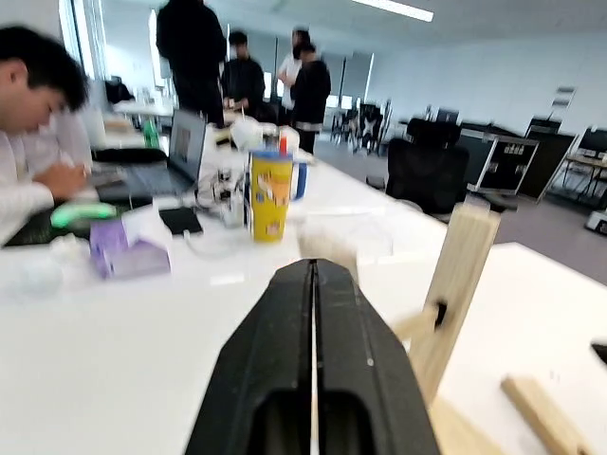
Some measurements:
Which is the far one, point [38, 298] or point [371, 327]?
Answer:
point [38, 298]
For this image, determine the depth of point [394, 347]. (Unit: centimetres) Round it. Leave out the unit.
Answer:
6
What distance separates point [461, 213] from the camera? (Unit: centimetres) Round it. Leave out the unit.
Answer:
28
